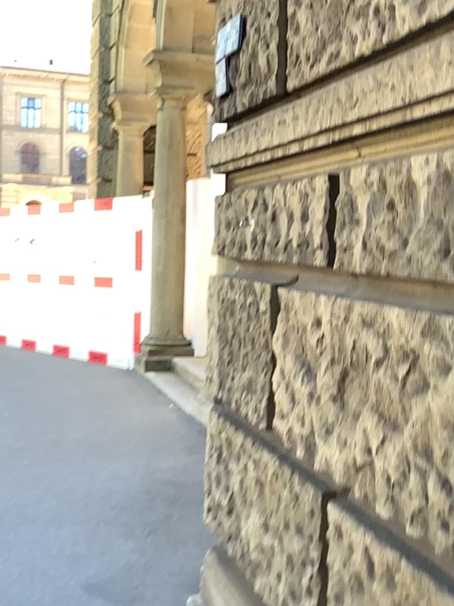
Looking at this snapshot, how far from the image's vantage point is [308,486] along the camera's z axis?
2.23 m

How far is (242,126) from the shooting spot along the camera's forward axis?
2758mm

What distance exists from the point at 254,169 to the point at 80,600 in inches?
79.9

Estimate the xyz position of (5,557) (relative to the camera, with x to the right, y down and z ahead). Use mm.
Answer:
(-1046, 1201, 4071)

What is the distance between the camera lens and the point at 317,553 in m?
2.16

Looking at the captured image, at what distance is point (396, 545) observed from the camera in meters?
1.76

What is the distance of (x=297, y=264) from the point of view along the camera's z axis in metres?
2.33

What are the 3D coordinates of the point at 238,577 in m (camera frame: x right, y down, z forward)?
(0.04, 0.95, 2.94)

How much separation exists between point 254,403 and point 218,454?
559 millimetres

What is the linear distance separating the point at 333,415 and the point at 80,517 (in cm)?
291

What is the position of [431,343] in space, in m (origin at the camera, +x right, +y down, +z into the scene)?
(0.39, 0.08, 1.58)

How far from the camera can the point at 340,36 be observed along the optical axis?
2.05m

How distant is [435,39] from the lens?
160 centimetres

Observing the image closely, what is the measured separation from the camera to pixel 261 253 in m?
2.59

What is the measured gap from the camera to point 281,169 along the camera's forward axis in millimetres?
2416
